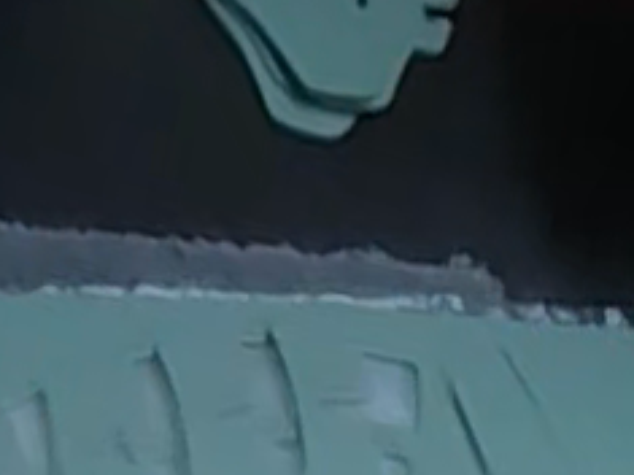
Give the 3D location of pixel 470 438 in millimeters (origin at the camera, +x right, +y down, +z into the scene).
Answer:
(38, 50, 412)

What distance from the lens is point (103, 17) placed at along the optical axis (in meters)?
0.511

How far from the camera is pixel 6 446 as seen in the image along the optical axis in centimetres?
37.4

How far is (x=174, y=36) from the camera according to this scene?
1.683 feet

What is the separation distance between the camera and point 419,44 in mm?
543

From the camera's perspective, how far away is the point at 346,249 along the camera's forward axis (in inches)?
18.79

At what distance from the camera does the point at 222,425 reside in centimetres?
38.8

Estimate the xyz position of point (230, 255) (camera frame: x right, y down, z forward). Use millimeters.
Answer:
(-25, 5, 469)

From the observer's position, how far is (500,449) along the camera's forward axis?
414 mm

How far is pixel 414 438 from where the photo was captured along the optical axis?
15.89 inches

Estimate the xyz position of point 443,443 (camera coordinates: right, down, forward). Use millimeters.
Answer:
(31, 51, 408)

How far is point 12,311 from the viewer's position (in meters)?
0.395

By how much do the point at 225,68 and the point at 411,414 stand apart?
0.150 metres
